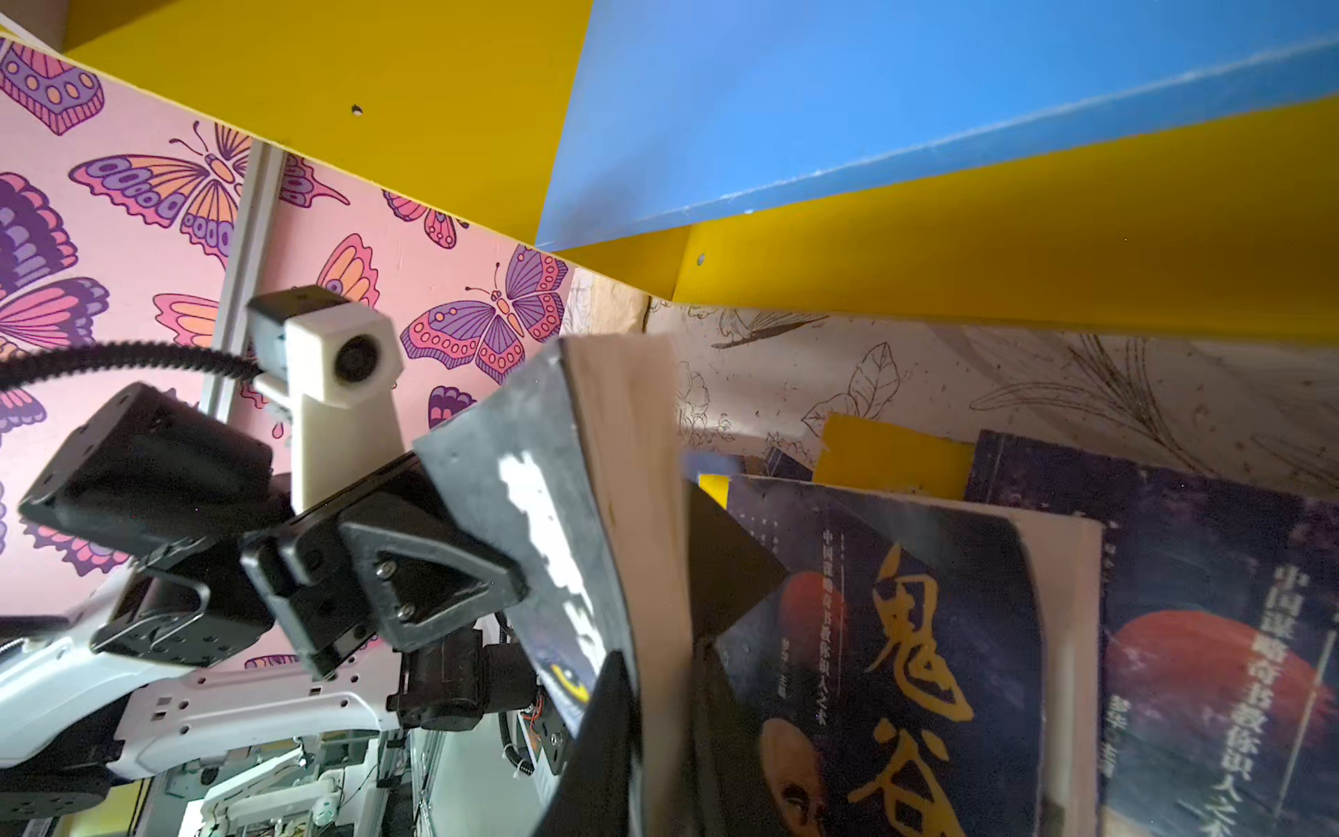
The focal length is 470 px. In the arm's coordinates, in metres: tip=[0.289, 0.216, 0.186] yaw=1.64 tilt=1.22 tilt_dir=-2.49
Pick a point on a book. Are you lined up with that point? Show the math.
Book: pixel (895, 678)
Spot straight below the gripper: (927, 661)
Offset right in the picture ≈ -0.013 m
Offset up in the picture ≈ -0.005 m
Picture right, in the arm's axes = (cos(yaw), sin(yaw)) = (cos(1.64), sin(1.64)) = (-0.069, 0.998)
Picture up, in the arm's axes = (-sin(yaw), cos(yaw)) = (-0.998, -0.069)
Move = offset right * picture right + offset up * picture up = -0.013 * (-0.069, 0.998) + (-0.005) * (-0.998, -0.069) = (0.006, -0.013) m
Target = tip + move = (0.289, 0.216) + (0.006, -0.013) = (0.295, 0.203) m
Length of the move = sqrt(0.006^2 + (-0.013)^2) = 0.014 m
Lined up (within 0.02 m)? 0.014 < 0.02, so yes
